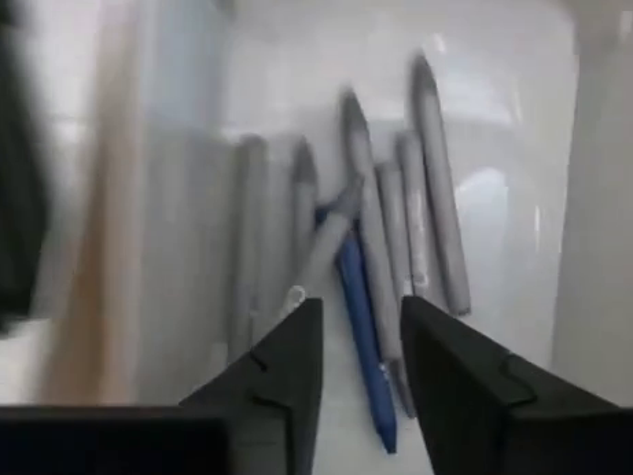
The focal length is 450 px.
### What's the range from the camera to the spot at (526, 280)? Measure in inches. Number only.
6.5

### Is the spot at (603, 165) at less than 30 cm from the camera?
yes

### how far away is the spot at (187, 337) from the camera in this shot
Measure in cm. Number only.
14.8

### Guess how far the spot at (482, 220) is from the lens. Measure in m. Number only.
0.161

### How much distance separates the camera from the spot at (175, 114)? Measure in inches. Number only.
5.6

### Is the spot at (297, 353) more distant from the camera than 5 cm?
yes

